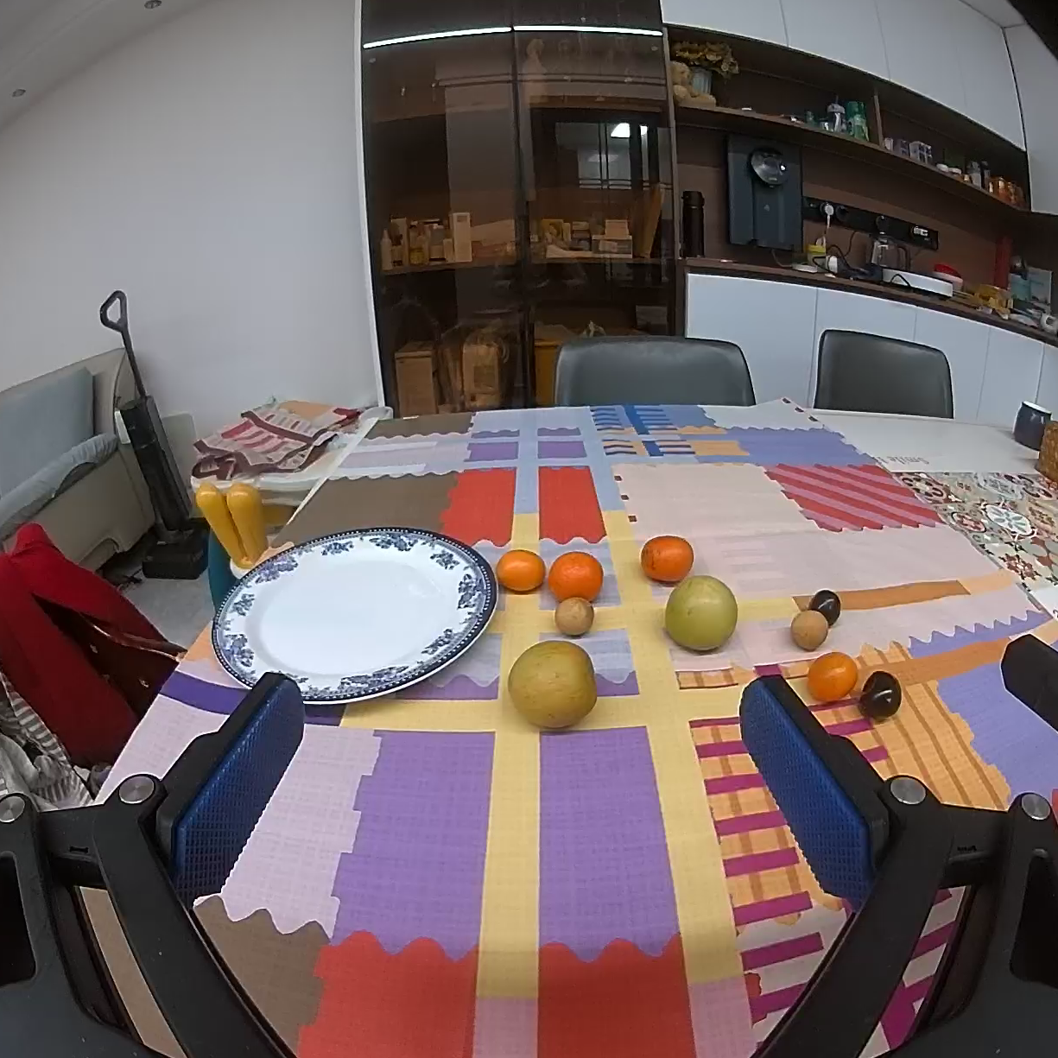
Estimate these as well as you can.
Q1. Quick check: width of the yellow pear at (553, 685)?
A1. 48 millimeters

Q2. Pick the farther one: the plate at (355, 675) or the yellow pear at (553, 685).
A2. the plate

